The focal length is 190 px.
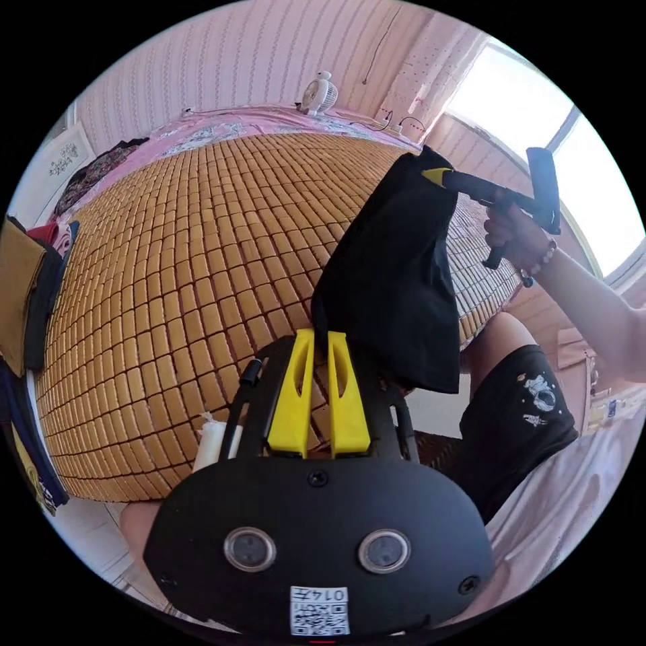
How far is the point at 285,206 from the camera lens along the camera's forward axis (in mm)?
316

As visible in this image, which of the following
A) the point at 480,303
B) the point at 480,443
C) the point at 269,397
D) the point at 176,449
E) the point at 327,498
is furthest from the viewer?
the point at 480,303

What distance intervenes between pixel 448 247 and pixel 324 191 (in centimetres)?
32.1

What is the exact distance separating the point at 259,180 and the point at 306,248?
24.8 centimetres

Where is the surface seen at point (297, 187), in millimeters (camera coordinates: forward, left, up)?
(349, 63, 316)

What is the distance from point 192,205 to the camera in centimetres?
27.6

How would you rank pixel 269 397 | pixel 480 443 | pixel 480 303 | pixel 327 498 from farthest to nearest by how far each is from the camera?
pixel 480 303 → pixel 480 443 → pixel 269 397 → pixel 327 498

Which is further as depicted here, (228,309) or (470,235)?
(470,235)

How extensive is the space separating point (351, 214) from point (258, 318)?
0.278 metres

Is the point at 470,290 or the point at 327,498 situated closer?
the point at 327,498

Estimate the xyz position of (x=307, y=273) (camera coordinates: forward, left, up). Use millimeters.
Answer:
(269, 26, 83)

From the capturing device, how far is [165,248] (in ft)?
0.761

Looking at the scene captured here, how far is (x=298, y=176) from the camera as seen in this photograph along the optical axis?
368 millimetres

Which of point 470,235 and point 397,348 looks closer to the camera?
point 397,348

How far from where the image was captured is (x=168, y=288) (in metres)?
0.214

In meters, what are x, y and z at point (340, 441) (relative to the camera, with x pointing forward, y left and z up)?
(0.062, -0.005, -0.040)

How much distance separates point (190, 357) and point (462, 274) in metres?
0.535

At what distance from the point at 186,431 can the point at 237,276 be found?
21.0cm

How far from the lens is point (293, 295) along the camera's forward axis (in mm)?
251

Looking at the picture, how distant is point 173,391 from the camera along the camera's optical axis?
176 mm

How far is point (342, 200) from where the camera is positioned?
0.355 metres

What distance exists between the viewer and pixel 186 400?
0.581 feet

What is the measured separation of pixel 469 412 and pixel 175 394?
0.506 m
